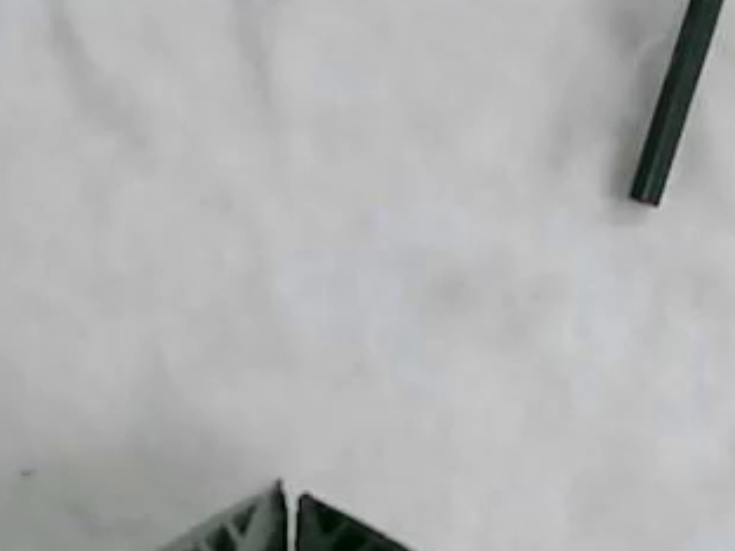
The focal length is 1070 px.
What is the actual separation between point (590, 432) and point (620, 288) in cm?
2.1

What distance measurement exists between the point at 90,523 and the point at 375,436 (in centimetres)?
4.3

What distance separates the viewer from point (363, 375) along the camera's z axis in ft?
0.508

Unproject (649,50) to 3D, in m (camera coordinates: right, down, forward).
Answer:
(0.042, -0.033, 0.162)

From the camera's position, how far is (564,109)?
16.0 centimetres

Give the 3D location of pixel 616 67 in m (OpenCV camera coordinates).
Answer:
(0.037, -0.031, 0.161)

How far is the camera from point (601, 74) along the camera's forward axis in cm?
16.1

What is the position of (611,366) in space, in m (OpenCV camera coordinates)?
(0.035, 0.013, 0.156)

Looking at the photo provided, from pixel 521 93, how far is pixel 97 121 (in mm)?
63

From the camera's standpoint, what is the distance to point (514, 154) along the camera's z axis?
0.159 meters

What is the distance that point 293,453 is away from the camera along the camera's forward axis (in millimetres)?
153

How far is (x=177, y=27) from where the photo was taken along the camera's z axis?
15.9 centimetres

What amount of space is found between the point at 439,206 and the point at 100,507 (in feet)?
0.216

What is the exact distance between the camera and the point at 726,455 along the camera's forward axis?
15.4 centimetres

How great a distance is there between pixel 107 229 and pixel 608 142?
0.075m

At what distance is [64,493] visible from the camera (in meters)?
0.151

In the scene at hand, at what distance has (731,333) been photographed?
6.15 inches

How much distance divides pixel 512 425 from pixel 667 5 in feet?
0.218
